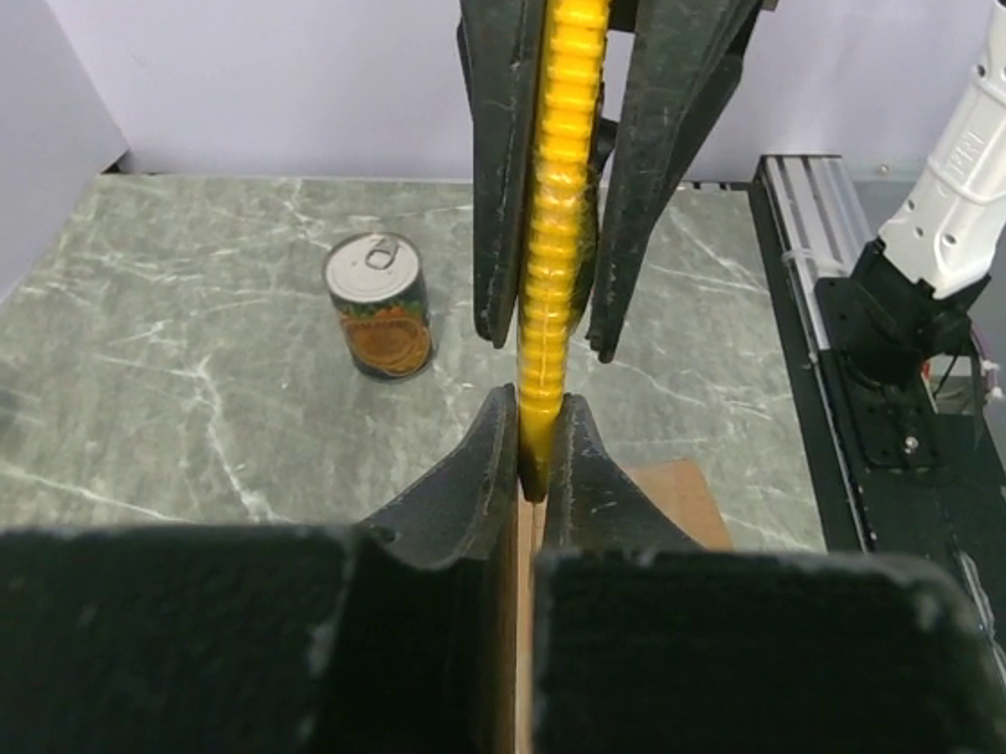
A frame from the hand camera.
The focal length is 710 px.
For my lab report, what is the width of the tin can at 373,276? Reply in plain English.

Somewhere near 2.6 in.

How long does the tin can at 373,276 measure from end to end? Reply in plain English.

4.8 in end to end.

